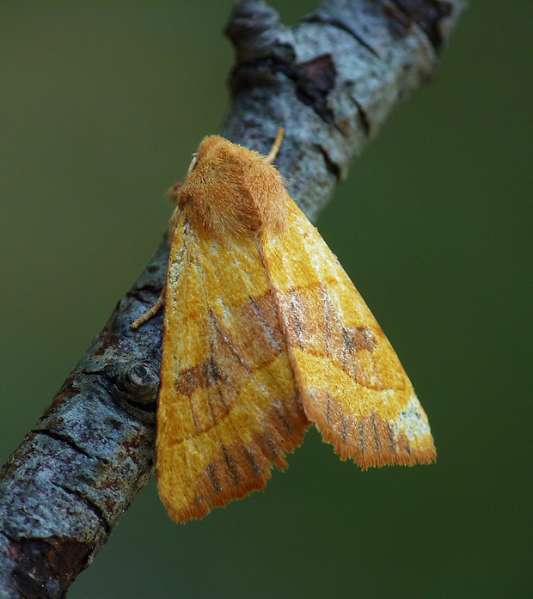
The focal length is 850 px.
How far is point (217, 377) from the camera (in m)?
0.043
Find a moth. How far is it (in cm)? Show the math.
Position in the image: (266, 343)
Endpoints: (214, 137), (286, 463)
Size in the image = sqrt((286 - 214)^2 + (463 - 137)^2) = 334 px
Physical size ≈ 1.7 cm
Distance from the camera = focal length * physical size / size in the image = 850 * 1.7 / 334 = 4.3 cm
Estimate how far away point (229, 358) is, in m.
0.043
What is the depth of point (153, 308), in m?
0.045
